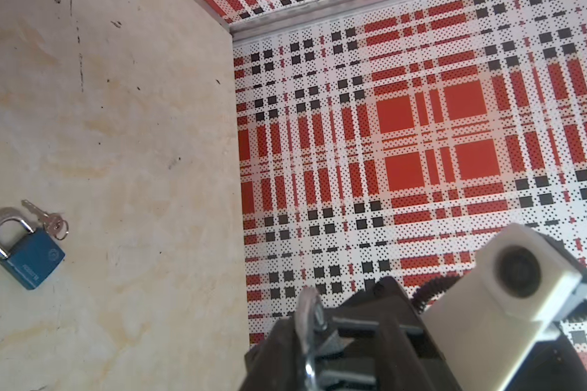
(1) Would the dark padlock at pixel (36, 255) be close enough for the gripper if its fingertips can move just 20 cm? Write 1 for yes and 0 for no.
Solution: 0
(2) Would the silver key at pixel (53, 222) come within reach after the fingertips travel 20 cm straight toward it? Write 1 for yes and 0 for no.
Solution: 0
